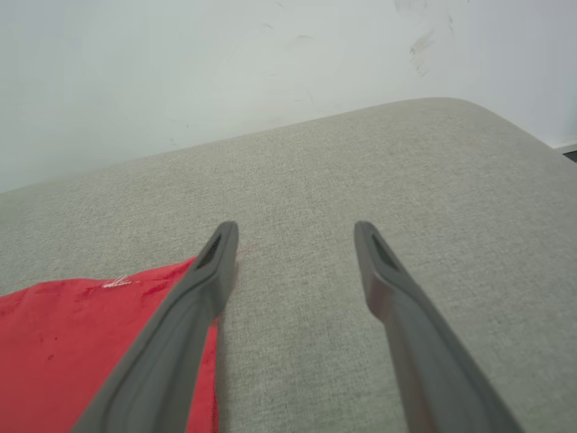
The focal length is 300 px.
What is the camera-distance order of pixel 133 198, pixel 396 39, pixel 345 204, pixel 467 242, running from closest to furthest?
pixel 467 242 < pixel 345 204 < pixel 133 198 < pixel 396 39

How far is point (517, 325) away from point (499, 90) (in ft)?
2.00

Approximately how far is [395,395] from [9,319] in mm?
263

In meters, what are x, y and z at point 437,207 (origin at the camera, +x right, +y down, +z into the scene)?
(0.119, -0.007, 0.232)

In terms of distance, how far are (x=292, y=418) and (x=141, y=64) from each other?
21.15 inches

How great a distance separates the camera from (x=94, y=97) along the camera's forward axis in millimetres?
497

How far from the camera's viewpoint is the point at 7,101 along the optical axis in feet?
1.58

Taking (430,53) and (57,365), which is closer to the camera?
(57,365)

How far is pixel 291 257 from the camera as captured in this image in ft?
0.70

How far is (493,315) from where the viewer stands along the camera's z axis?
0.17m

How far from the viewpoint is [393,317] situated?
75mm

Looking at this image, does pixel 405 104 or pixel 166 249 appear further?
pixel 405 104

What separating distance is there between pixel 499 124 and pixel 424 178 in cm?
15.6

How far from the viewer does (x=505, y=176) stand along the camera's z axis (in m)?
0.25

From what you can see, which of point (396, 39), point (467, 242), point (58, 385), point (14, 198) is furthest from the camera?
point (396, 39)

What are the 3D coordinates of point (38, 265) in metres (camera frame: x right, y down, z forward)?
(-0.216, 0.042, 0.253)

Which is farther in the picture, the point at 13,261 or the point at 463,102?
the point at 463,102

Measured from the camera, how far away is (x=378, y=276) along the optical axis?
0.08 meters

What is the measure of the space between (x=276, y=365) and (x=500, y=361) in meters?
0.12

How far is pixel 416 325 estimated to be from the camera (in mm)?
69

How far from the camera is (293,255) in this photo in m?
0.22

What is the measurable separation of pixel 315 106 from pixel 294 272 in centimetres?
43.4

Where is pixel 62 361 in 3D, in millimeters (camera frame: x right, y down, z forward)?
(-139, 89, 179)
